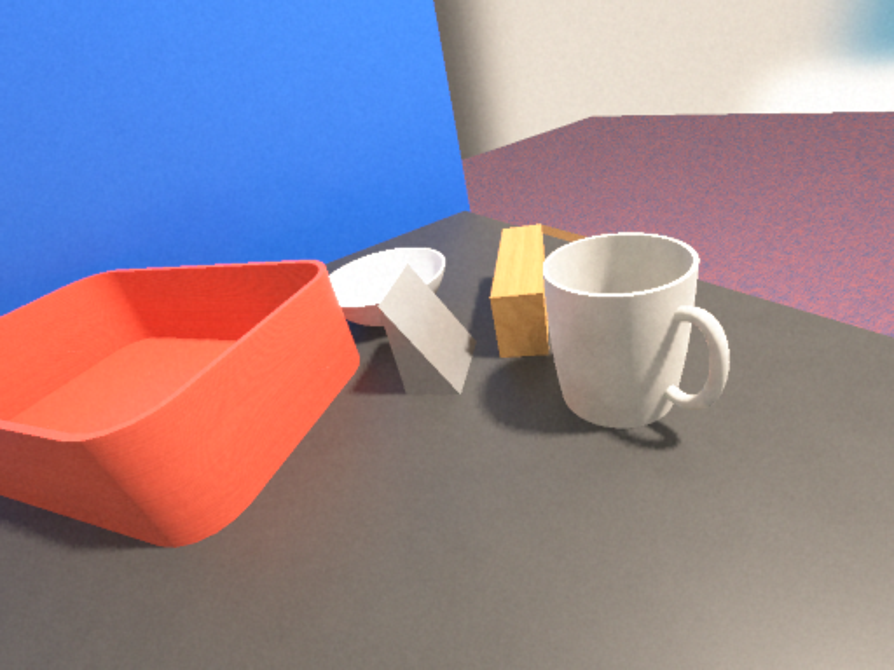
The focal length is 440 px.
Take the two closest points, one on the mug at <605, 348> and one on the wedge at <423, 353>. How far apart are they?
around 8.8 cm
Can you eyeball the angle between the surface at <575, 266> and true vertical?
around 0°
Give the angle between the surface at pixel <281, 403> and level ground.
around 90°
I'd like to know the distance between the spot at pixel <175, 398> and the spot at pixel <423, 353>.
around 18.4 cm
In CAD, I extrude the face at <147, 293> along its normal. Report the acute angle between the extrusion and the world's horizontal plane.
around 0°
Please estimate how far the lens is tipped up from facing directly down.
around 58°
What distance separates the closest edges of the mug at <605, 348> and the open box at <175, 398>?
around 20.5 cm
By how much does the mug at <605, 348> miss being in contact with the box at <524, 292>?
around 2.7 cm
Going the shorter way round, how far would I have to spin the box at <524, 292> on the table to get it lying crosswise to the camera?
around 80°
